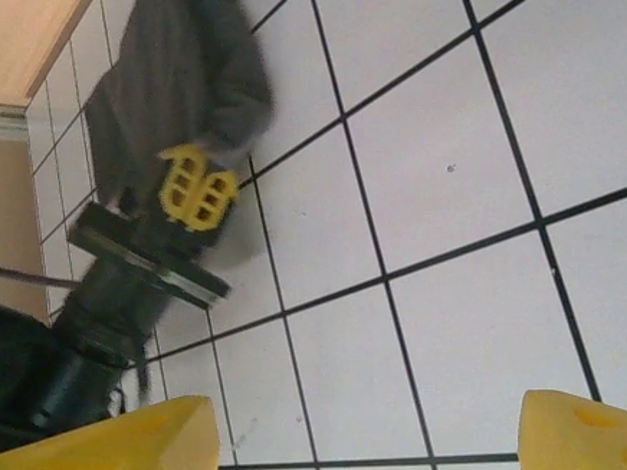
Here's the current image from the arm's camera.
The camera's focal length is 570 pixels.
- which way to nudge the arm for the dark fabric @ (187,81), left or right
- Left
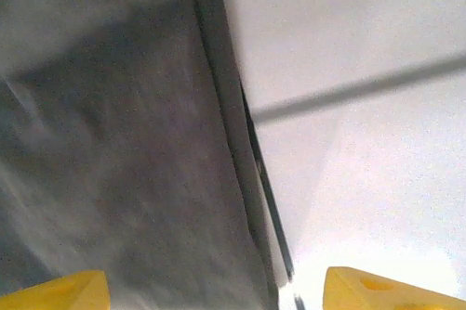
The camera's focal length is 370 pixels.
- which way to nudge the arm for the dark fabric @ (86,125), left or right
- Left
